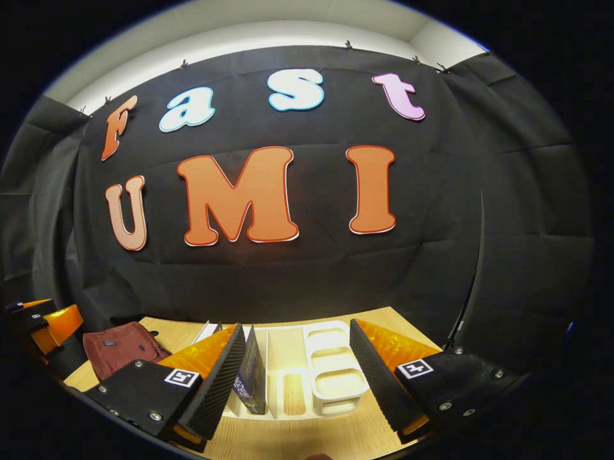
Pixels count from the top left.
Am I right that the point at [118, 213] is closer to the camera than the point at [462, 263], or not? yep
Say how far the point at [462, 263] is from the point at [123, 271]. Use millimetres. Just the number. 1406
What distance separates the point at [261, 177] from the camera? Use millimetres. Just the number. 547
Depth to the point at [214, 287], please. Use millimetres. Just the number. 621
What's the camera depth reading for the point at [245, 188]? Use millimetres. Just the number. 547
